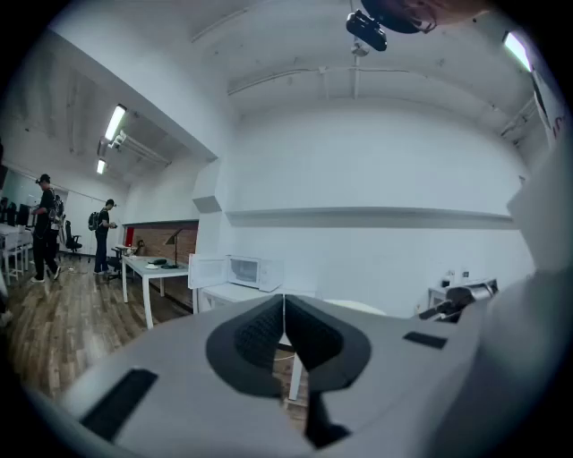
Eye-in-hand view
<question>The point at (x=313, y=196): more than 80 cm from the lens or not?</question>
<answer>Yes</answer>
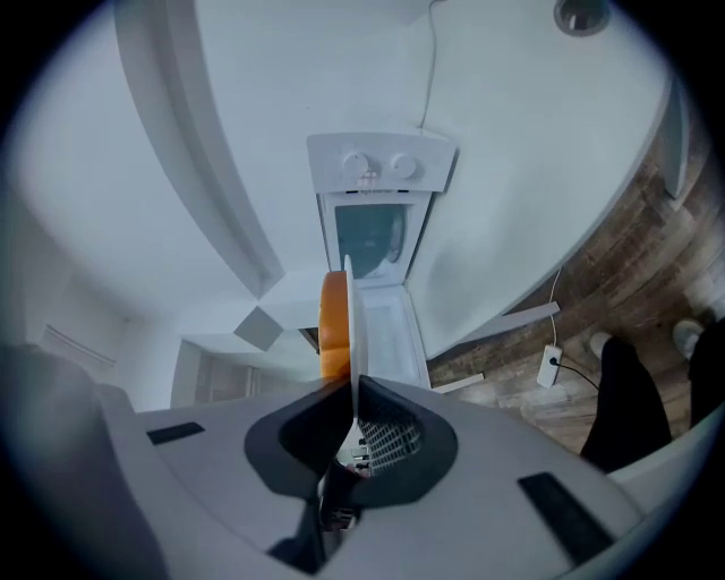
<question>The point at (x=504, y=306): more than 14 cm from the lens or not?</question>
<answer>Yes</answer>
